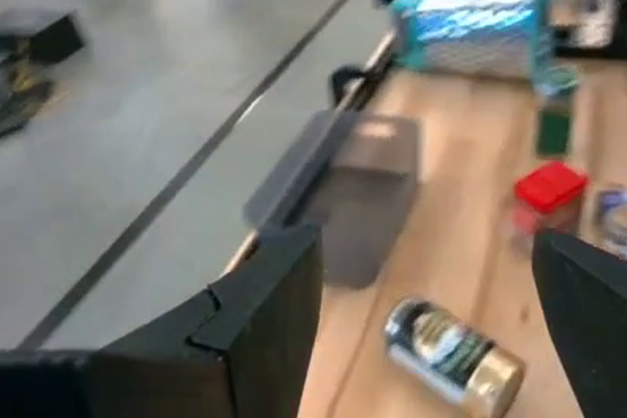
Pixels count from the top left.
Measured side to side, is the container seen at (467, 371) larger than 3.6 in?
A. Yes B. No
B.
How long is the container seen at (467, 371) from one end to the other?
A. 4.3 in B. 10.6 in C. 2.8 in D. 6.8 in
A.
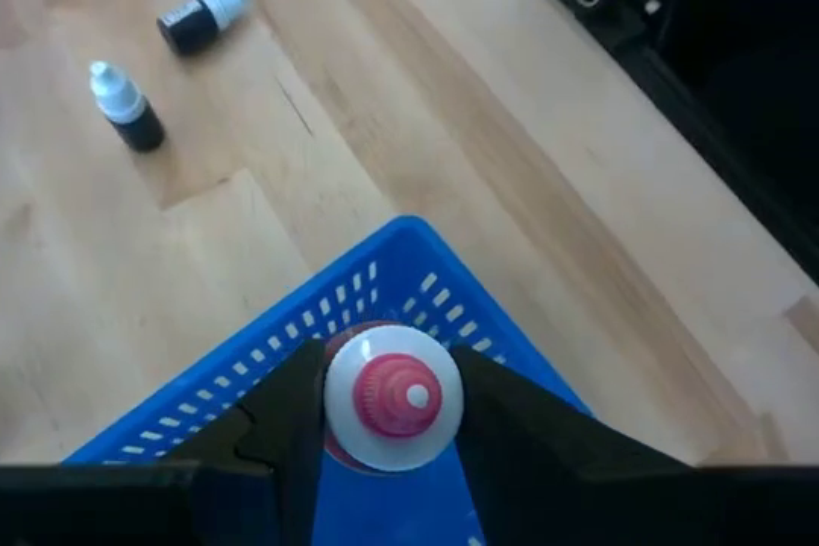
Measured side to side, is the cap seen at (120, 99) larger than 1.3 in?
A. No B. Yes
A.
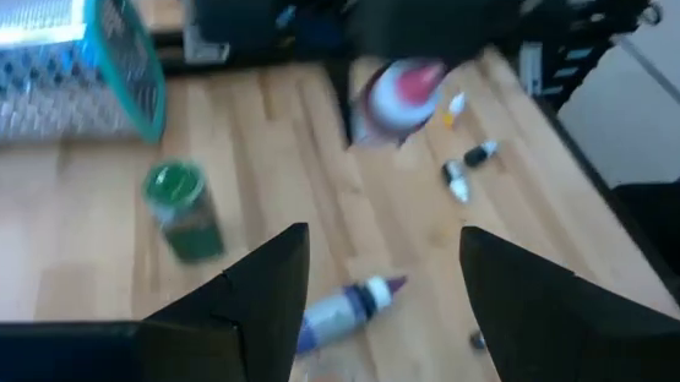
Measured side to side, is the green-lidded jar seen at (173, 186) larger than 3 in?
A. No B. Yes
A.
